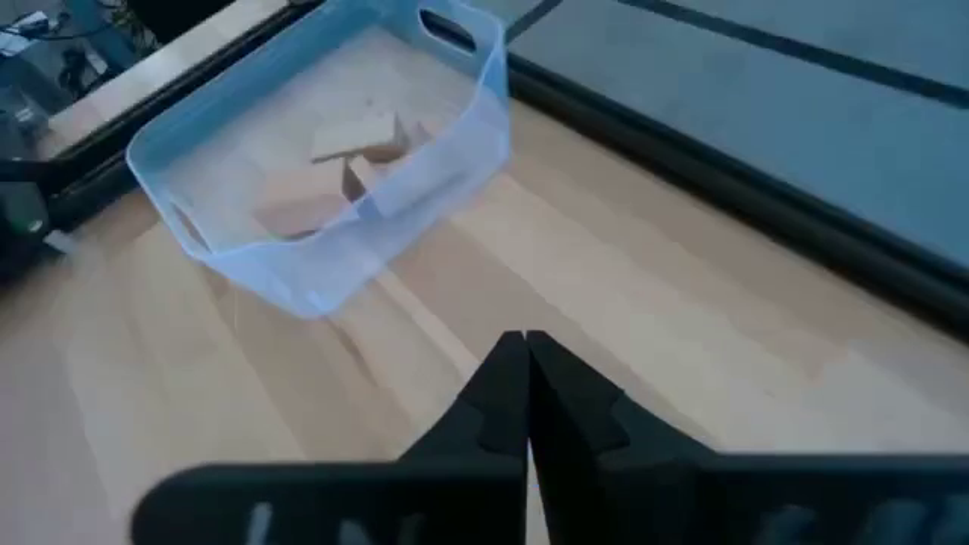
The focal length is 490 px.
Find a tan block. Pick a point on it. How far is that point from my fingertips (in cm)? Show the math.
Where the fingertips would meet: pixel (528, 351), depth ≈ 10.9 cm
Tan block: pixel (371, 137), depth ≈ 31.2 cm
Ahead = object depth - fingertip depth = 31.2 - 10.9 = 20.3 cm
Right of the fingertips ≈ -8.0 cm
Down from the fingertips ≈ -10.2 cm
Straight-line distance = sqrt(ahead^2 + right^2 + down^2) = sqrt(20.3^2 + (-8.0)^2 + (-10.2)^2) = 24.1 cm
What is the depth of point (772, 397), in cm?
20.1
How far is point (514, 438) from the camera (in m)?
0.06
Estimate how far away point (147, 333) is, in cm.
29.6
